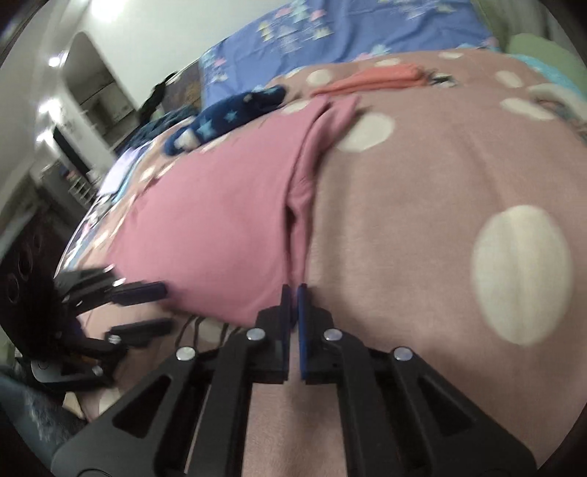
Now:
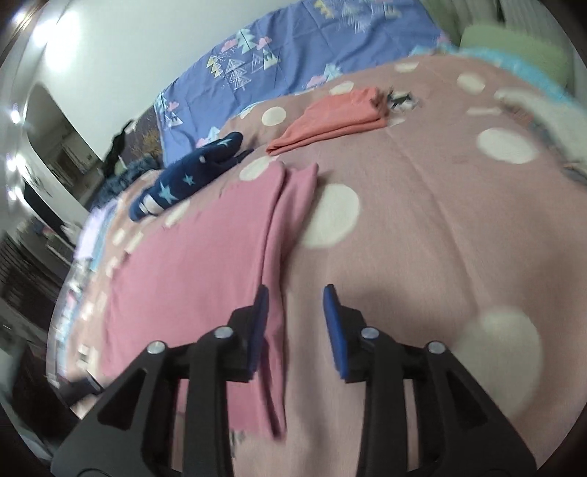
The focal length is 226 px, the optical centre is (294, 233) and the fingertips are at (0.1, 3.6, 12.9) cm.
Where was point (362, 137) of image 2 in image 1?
[402, 90]
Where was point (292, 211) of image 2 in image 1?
[331, 126]
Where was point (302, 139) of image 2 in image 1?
[346, 87]
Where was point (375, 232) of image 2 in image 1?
[405, 143]
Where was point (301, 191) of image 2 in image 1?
[341, 113]
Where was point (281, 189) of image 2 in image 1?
[322, 112]
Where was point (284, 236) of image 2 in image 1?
[321, 142]
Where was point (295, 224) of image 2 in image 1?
[332, 134]
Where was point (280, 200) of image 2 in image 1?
[320, 119]
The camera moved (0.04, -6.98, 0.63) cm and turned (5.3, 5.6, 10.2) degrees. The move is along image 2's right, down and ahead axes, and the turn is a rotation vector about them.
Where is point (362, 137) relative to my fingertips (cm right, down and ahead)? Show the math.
In image 1: (402, 90)
Lens distortion: too large to triangulate
Estimated depth ≈ 25.7 cm
Right of the camera ≈ 8.6 cm
Down from the camera ≈ -12.0 cm
From the fingertips = (right, down, depth) - fingertips = (8.6, -12.0, 25.7) - (0.1, 3.6, 12.9) = (8.5, -15.6, 12.8) cm
Between the fingers? no
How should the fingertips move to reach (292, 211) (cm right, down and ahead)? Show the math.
In image 1: (331, 126)
Lens distortion: too large to triangulate
Estimated depth ≈ 20.9 cm
Right of the camera = (x - centre x) × depth / focal length = (292 - 294) × 20.9 / 226 = -0.2 cm
Down from the camera = (y - centre y) × depth / focal length = (211 - 233) × 20.9 / 226 = -2.0 cm
From the fingertips = (right, down, depth) - fingertips = (-0.2, -2.0, 20.9) - (0.1, 3.6, 12.9) = (-0.3, -5.6, 8.0) cm
Between the fingers? no
